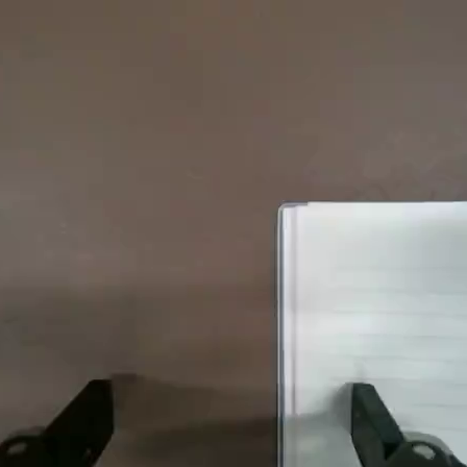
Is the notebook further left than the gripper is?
no
